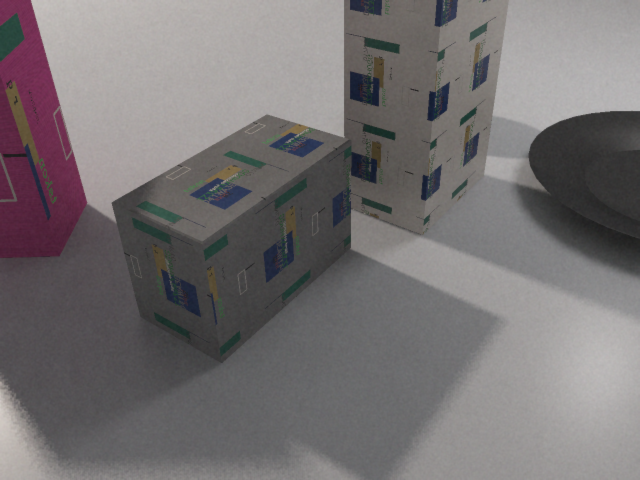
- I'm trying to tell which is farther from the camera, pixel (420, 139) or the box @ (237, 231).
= pixel (420, 139)
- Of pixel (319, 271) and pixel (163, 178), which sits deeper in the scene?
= pixel (319, 271)
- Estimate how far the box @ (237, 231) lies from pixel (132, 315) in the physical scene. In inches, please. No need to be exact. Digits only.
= 4
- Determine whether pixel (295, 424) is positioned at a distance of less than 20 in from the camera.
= yep
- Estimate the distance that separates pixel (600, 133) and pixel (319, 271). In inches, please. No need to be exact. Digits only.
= 11
